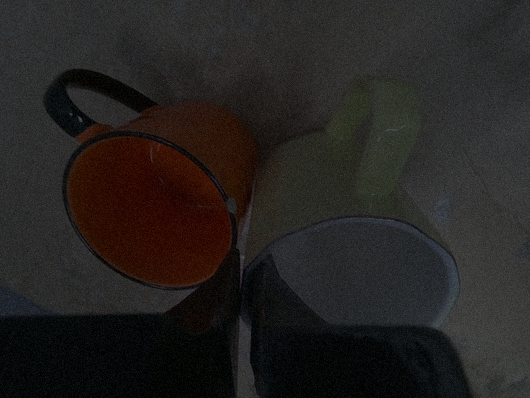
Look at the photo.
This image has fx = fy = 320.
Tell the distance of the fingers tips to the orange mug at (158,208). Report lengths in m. 0.095
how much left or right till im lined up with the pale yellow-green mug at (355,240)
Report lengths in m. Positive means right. +0.053
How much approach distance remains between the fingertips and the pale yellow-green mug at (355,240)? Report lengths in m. 0.016
